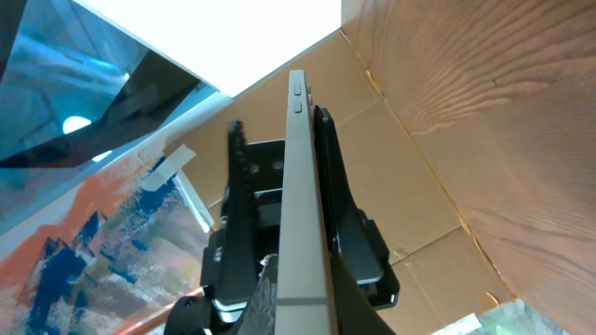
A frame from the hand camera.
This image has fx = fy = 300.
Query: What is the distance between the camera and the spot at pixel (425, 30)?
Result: 0.409 m.
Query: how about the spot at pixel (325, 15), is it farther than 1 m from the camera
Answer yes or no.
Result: No.
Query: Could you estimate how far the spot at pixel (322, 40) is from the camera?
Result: 0.803 m.
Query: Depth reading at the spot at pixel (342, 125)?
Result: 0.802 m.
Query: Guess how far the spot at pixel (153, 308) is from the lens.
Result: 0.865 m.
